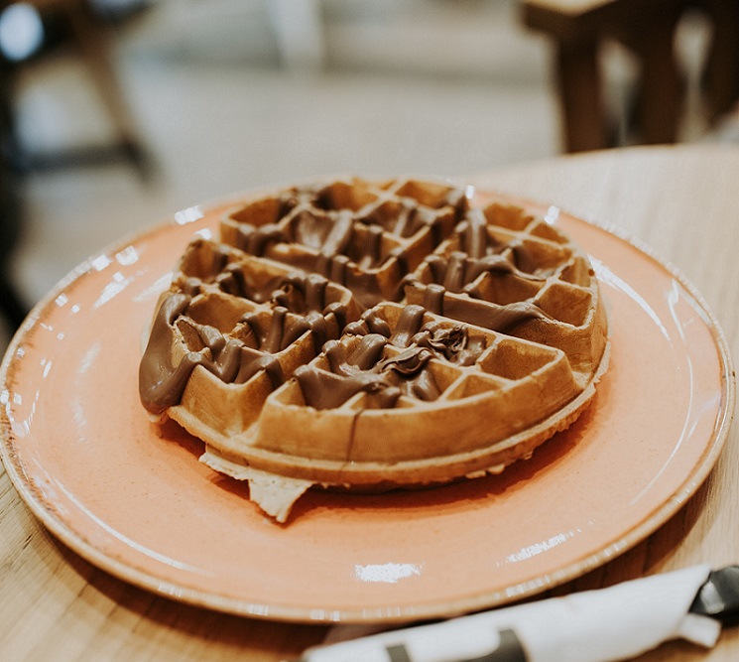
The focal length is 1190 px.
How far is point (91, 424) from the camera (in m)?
0.454
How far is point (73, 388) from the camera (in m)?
0.470
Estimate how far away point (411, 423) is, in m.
0.406
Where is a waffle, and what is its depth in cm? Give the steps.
Location: (374, 340)
Opposite edges: (144, 360), (604, 317)
Size in pixels = sqrt((604 - 144)^2 + (360 - 317)^2) = 462 px
True size ≈ 17.5 cm
Distance from the camera = focal length * true size / size in pixels = 1190 * 17.5 / 462 = 45.1 cm
